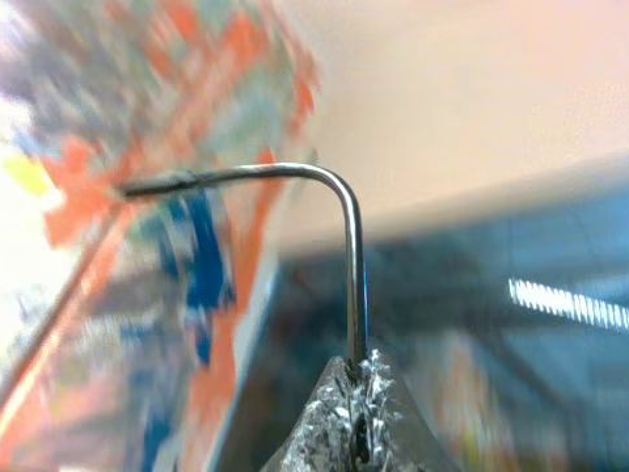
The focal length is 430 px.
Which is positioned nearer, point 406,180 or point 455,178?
point 455,178

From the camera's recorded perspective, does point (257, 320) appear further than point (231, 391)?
Yes

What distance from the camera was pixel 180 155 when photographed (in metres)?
1.347

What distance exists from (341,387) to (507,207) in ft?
3.913

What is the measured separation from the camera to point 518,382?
3.889ft

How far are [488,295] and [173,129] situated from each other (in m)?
1.108

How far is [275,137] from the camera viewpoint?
5.593ft

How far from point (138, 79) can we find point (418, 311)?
1.119 metres

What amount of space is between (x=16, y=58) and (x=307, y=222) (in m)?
0.895

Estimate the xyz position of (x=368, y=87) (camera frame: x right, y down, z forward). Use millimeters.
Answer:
(230, -622, 1761)

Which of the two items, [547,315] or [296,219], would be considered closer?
[547,315]

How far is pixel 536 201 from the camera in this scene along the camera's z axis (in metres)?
1.100

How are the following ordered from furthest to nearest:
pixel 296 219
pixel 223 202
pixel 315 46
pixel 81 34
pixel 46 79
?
1. pixel 315 46
2. pixel 296 219
3. pixel 223 202
4. pixel 81 34
5. pixel 46 79

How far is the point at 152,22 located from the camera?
1.360 m

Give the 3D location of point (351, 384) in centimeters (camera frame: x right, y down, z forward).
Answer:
(0.7, 2.7, 7.7)

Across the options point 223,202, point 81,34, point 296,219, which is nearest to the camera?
point 81,34

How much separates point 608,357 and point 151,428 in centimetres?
120.9

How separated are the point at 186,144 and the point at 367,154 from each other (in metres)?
0.611

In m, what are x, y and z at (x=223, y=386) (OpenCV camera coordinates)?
(-0.265, 0.442, 1.278)

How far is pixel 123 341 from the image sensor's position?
109.2 centimetres

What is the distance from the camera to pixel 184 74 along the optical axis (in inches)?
55.71

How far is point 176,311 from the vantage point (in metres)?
1.226

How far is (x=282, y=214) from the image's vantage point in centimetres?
162.4
